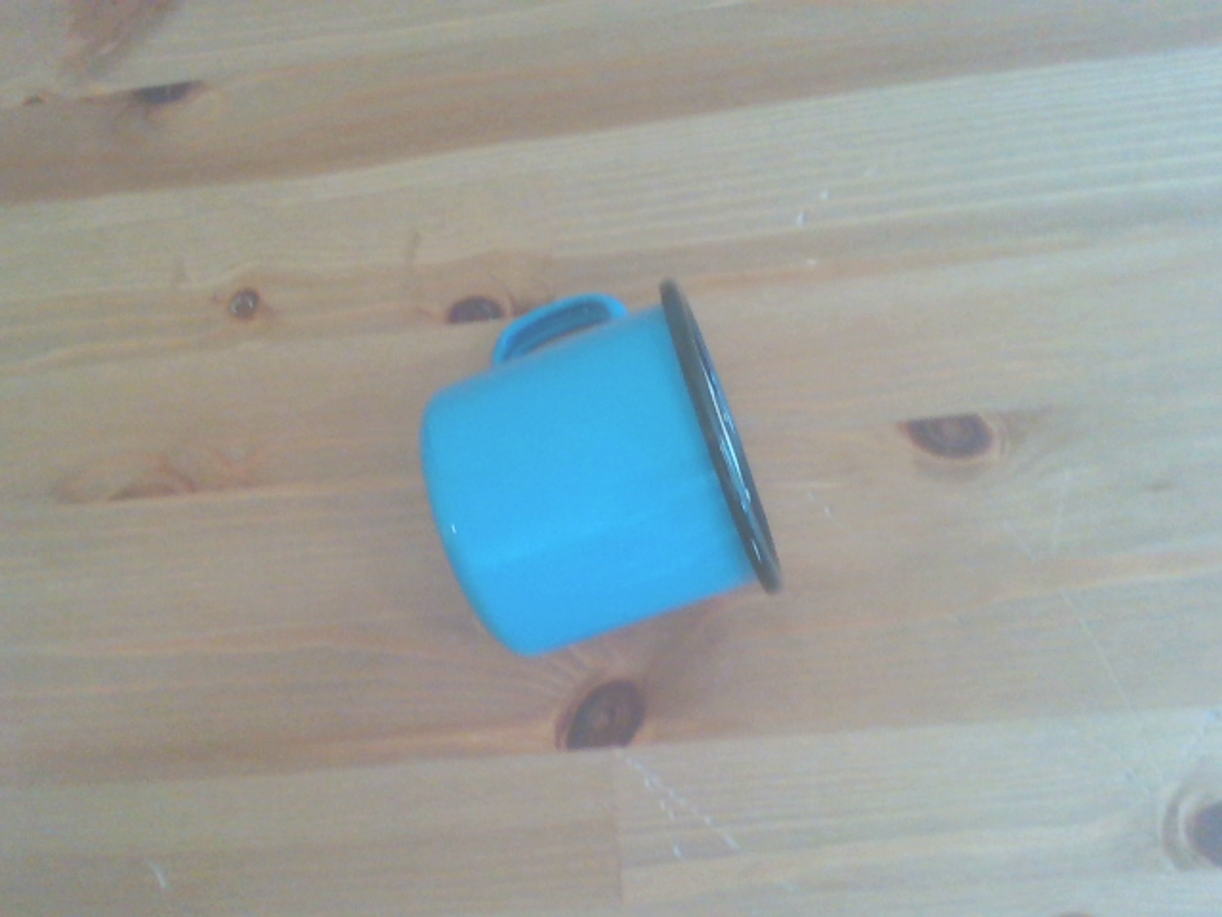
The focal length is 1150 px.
Would you mind estimating how wide the mug is? In centimetres, please. Number only. Answer: 8.2
